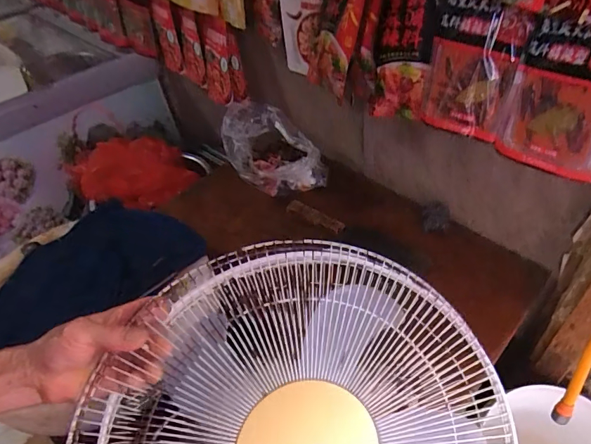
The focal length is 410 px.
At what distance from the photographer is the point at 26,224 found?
4.691 feet

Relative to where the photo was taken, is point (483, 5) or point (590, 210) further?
point (590, 210)

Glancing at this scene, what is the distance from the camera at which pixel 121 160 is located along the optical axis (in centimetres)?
124.1

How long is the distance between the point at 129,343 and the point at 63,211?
1.232m

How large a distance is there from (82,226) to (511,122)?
0.802m

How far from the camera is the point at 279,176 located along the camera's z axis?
3.206 feet

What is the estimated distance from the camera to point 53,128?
1.406 meters

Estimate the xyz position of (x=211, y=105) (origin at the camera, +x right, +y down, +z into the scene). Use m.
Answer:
(-0.250, -0.362, 1.433)

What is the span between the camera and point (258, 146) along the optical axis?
109.7 centimetres

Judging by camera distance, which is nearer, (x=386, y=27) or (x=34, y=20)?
(x=386, y=27)

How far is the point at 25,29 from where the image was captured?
6.323 ft

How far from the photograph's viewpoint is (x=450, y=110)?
2.254 feet

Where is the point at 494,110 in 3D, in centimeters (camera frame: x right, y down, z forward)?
(31.9, -17.5, 64.2)

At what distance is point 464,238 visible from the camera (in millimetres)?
862

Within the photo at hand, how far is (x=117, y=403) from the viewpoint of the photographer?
44.4cm

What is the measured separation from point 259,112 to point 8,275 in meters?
0.617

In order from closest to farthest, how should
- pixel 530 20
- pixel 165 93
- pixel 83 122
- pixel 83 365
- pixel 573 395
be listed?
pixel 83 365
pixel 573 395
pixel 530 20
pixel 83 122
pixel 165 93

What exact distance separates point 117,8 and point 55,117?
1.274 ft

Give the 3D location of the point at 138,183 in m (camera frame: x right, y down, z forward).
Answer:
(-0.413, -0.095, 1.223)

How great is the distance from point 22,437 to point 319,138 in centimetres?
139.8

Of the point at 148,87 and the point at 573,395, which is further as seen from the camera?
the point at 148,87

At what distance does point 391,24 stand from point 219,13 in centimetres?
56.0

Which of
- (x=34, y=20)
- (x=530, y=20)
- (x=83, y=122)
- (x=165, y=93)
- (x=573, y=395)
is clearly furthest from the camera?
(x=34, y=20)
